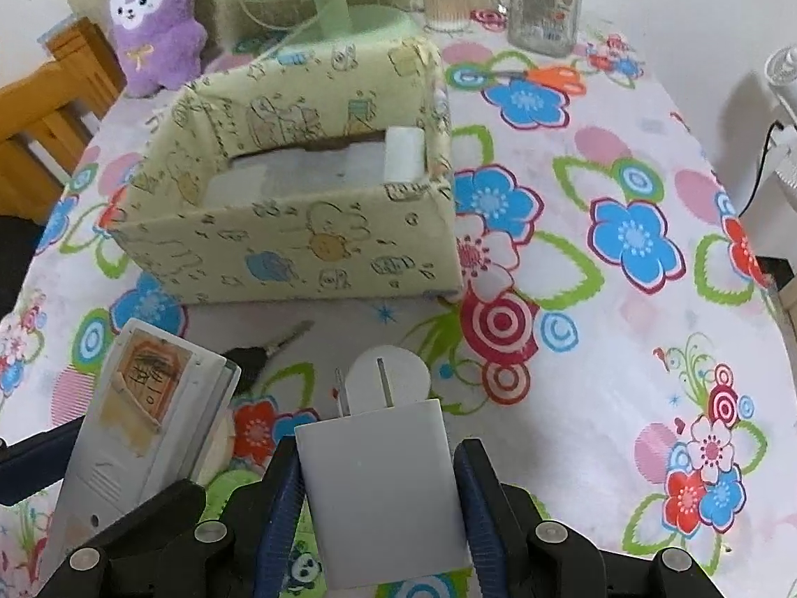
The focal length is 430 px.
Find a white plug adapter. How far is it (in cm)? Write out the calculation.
Pixel: (383, 492)
Endpoints: (306, 486), (451, 458)
Apparent size = √((451 − 306)² + (486 − 458)²) = 148 px
Actual size ≈ 3.7 cm
Distance from the camera = focal length × actual size ÷ apparent size = 430 × 3.7 ÷ 148 = 10.8 cm
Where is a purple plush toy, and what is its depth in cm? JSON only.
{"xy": [149, 27], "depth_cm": 35.9}
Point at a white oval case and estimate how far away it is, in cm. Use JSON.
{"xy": [390, 377], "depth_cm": 24.1}
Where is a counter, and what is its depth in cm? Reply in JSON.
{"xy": [627, 353], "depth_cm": 24.1}
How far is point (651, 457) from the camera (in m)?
0.21
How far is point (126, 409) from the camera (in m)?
0.12
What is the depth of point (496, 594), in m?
0.07
